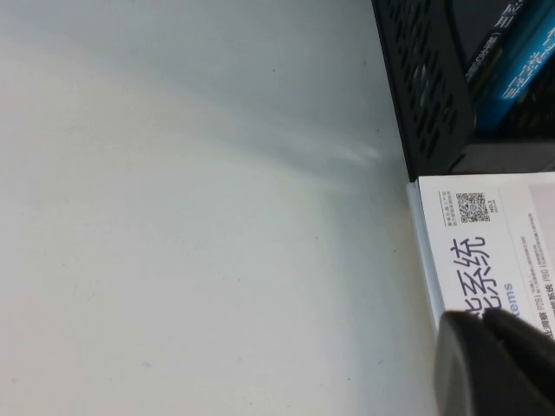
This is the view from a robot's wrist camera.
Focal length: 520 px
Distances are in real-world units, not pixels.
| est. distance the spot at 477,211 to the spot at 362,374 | 14.0 cm. |
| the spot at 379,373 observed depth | 36.5 cm. |
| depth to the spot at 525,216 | 37.9 cm. |
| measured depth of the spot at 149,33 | 46.8 cm. |
